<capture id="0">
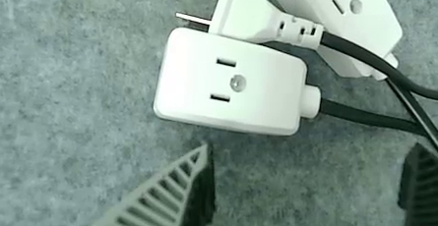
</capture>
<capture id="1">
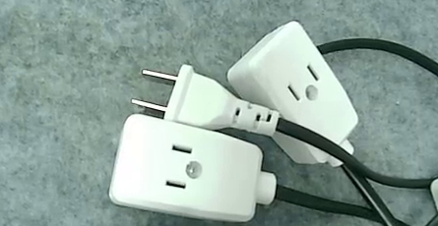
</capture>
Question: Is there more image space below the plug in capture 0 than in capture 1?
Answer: yes

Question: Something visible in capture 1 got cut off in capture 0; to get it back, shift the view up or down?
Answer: up

